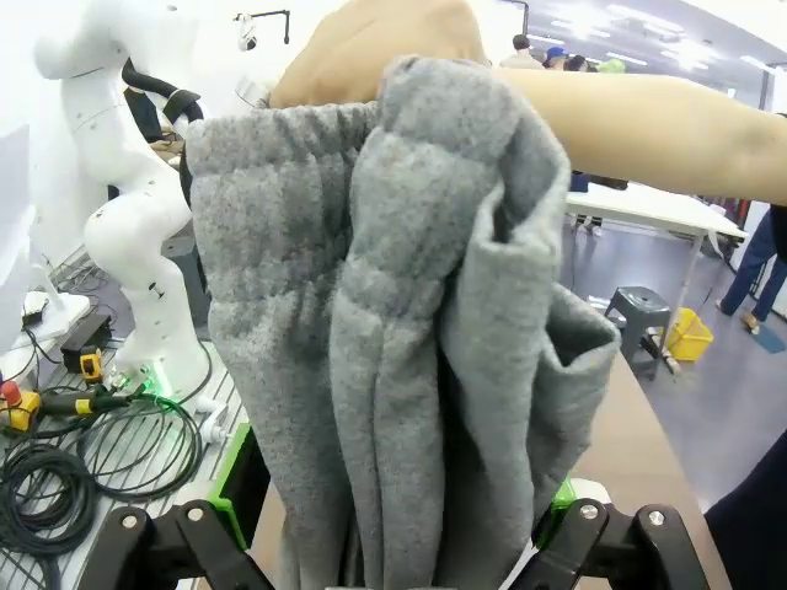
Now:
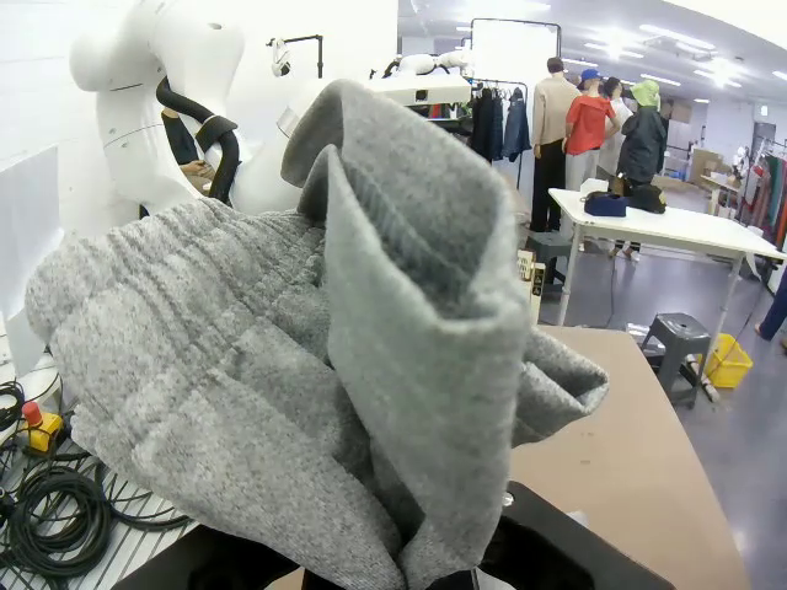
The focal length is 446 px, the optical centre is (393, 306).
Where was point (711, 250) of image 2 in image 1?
[673, 226]
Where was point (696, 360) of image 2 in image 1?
[657, 333]
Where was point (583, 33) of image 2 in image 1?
[550, 11]
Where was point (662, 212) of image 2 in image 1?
[624, 188]
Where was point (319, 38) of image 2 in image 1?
[286, 13]
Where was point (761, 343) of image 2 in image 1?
[722, 318]
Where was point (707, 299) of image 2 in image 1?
[669, 274]
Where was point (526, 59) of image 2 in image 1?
[492, 36]
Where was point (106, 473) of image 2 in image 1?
[87, 448]
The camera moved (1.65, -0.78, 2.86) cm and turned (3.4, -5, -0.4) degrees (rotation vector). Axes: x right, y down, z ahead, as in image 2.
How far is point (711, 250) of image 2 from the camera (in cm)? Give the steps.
Match in image 1: (673, 226)
Lens distortion: too large to triangulate
Depth by eye ≈ 156.4 cm
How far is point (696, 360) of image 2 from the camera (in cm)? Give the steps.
Match in image 1: (657, 333)
Lens distortion: too large to triangulate
Depth by eye ≈ 190.4 cm
